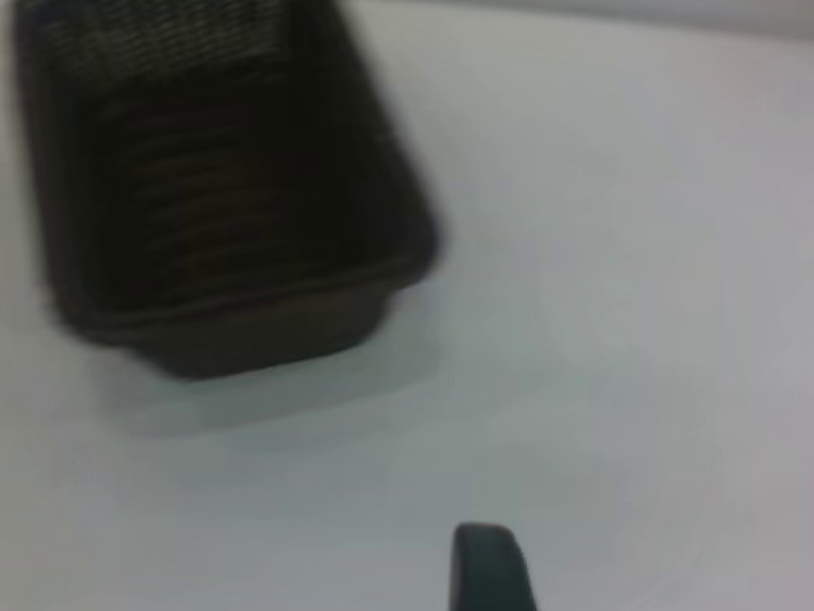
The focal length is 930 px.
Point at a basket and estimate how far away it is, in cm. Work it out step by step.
Position in the image: (266, 329)
Endpoints: (33, 195), (398, 135)
Apparent size = sqrt((398 - 33)**2 + (195 - 135)**2) = 370 px
True size ~ 18.4 cm
Depth = focal length * true size / apparent size = 930 * 18.4 / 370 = 46.2 cm
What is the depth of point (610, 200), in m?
0.604
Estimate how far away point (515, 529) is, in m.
0.477
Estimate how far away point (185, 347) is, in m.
0.456
